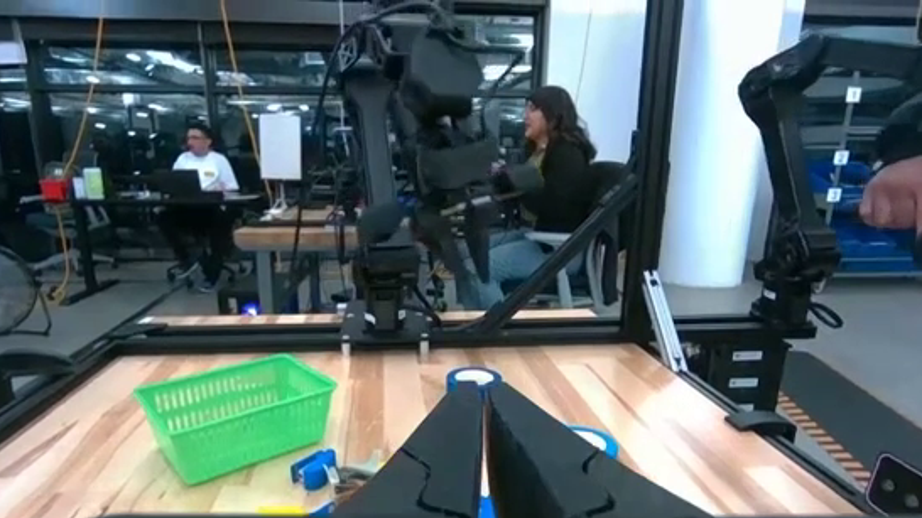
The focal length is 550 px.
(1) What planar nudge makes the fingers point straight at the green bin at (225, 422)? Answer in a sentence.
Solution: Aligning the claw with the green bin at (225, 422) in the gripper's frame takes 7.0 inches to the left and 7.1 inches down.
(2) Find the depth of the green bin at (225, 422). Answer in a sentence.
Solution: The camera's distance to the green bin at (225, 422) comes out to 17.3 inches.
